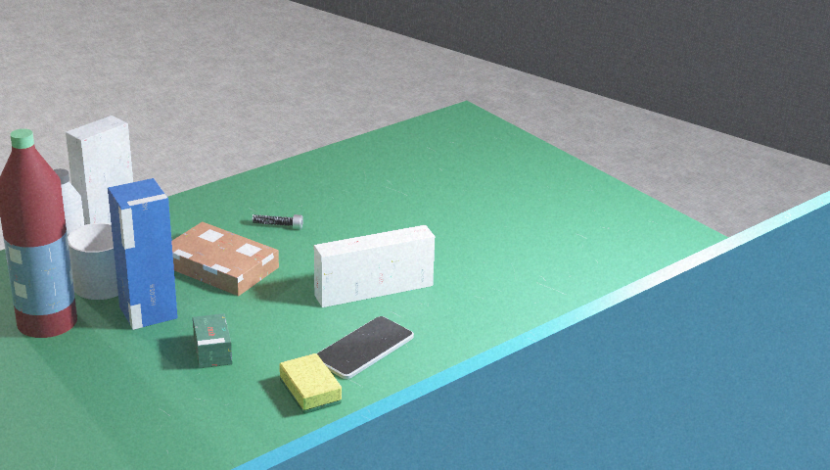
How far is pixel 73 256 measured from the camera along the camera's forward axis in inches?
78.11

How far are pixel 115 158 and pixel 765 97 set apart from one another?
241.5 centimetres

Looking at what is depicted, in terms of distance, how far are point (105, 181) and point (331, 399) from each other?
610 mm

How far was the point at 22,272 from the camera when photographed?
186.6 centimetres

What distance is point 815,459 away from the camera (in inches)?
81.04

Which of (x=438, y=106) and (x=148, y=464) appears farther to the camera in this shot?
(x=438, y=106)

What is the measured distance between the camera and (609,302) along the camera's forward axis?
1515 millimetres

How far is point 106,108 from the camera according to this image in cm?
413.3

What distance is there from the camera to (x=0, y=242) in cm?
341.6

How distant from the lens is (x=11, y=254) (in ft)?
6.10

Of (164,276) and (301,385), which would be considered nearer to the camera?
(301,385)

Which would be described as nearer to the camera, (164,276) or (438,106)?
(164,276)

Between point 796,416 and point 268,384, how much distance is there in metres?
0.78

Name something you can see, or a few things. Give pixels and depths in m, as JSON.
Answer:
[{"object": "mug", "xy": [93, 261], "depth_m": 1.977}, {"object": "box", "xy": [222, 258], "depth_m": 2.059}]

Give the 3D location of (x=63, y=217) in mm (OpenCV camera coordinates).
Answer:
(-500, -24, 1865)

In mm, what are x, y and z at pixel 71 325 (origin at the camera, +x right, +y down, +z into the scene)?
(-508, 134, 1943)

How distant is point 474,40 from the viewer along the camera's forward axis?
14.912 feet

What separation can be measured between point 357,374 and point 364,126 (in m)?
2.27
